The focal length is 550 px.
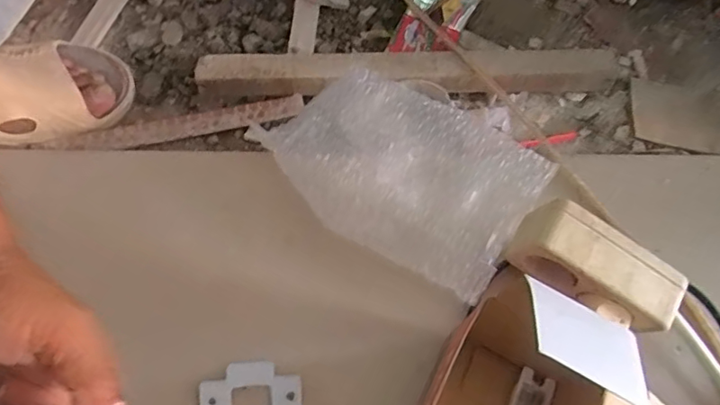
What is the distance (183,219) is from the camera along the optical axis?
0.472 meters

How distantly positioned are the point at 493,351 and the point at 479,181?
12.0 cm

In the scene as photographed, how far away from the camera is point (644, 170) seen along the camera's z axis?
0.463 meters

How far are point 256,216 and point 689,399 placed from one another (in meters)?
0.351

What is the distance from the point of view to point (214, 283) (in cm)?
44.3

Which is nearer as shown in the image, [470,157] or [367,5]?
[470,157]

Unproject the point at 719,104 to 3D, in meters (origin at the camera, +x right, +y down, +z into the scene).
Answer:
(0.335, -0.091, 0.512)

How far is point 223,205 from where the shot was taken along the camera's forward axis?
47.2 centimetres

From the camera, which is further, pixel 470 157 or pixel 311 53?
pixel 311 53

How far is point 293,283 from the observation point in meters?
0.432

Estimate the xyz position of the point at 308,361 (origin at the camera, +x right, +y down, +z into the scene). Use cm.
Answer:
(-3.9, 11.9, 41.1)

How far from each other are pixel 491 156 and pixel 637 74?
0.244m

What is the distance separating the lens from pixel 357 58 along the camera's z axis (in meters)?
0.541

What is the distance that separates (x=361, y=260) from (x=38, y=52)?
1.190ft

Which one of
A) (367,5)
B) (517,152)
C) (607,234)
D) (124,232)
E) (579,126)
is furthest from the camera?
(367,5)

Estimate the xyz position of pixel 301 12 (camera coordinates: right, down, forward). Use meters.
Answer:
(-0.060, -0.197, 0.569)

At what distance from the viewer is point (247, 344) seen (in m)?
0.419

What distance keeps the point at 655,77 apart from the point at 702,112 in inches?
2.18

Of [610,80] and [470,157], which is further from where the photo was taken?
[610,80]

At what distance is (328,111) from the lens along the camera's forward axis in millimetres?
443

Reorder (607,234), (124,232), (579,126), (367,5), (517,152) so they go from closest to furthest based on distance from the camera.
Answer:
(607,234), (517,152), (124,232), (579,126), (367,5)

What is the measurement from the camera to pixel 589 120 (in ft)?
1.700

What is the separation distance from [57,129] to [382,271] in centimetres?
32.3
